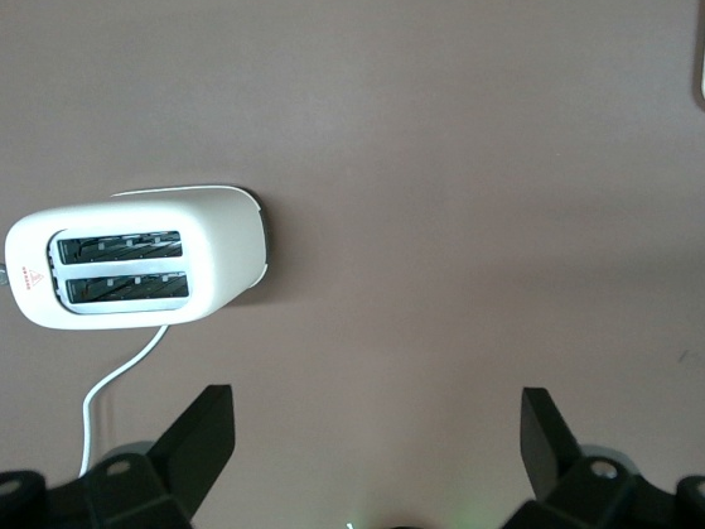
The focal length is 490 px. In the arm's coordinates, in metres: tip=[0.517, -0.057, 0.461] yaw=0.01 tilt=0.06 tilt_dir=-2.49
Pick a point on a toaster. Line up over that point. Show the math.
Toaster: at (133, 272)
Going straight down, the gripper lands at: (418, 233)
Gap right in the picture ~ -0.293 m
Gap up in the picture ~ -0.017 m
Picture right, in the arm's axes = (cos(yaw), sin(yaw)) = (cos(0.01), sin(0.01)) = (1.000, 0.010)
Picture up, in the arm's axes = (-sin(yaw), cos(yaw)) = (-0.010, 1.000)
Move = gap right * picture right + gap up * picture up = -0.293 * (1.000, 0.010) + (-0.017) * (-0.010, 1.000) = (-0.293, -0.020) m
Target = tip + move = (0.517, -0.057) + (-0.293, -0.020) = (0.224, -0.077) m
Length of the move = sqrt((-0.293)**2 + (-0.020)**2) = 0.294 m
Lined up already (within 0.02 m)? 0.294 >= 0.02, so no
